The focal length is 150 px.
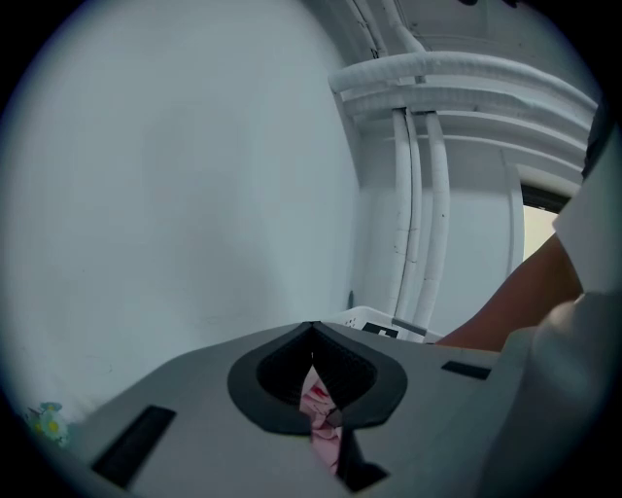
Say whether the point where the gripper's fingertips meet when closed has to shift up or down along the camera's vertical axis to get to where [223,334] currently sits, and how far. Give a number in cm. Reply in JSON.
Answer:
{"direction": "down", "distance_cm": 15.7}

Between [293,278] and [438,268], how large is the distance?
26.88 inches

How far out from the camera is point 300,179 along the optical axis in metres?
0.478

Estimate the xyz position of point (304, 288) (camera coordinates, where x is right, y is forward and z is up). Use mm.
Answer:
(-31, 574, -155)

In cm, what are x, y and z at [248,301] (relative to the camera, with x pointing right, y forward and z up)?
(-17.2, 36.4, -13.8)

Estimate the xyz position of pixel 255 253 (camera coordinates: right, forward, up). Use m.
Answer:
(-0.149, 0.368, -0.009)

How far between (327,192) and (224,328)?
62.4 cm

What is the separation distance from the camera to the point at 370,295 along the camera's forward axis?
102.4cm

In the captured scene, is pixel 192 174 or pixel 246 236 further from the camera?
pixel 246 236

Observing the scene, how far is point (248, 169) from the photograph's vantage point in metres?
0.315

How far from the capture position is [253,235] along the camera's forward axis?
1.171 ft

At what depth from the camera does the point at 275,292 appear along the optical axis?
1.457 feet

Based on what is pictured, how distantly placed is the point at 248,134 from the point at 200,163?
0.486 feet

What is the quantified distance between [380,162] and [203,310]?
123.9cm

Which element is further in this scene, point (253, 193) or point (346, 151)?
point (346, 151)

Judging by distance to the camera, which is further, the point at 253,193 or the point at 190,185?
the point at 253,193

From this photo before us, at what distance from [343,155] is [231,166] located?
67.0cm

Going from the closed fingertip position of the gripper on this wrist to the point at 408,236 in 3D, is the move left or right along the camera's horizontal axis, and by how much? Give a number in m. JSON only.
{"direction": "right", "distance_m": 0.478}

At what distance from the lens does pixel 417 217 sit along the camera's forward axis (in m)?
0.632

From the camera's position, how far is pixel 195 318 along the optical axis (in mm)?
250

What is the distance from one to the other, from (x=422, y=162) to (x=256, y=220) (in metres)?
1.067

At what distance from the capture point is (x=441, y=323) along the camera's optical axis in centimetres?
73.1

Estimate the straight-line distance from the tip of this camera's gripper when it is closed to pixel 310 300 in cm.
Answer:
53.6

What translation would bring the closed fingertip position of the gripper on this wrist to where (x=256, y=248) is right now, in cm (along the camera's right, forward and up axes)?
(-15.5, 26.0, 5.7)

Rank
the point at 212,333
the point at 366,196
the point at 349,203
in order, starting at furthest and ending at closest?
the point at 366,196, the point at 349,203, the point at 212,333

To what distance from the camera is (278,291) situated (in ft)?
1.490

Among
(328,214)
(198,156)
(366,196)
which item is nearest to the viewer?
(198,156)
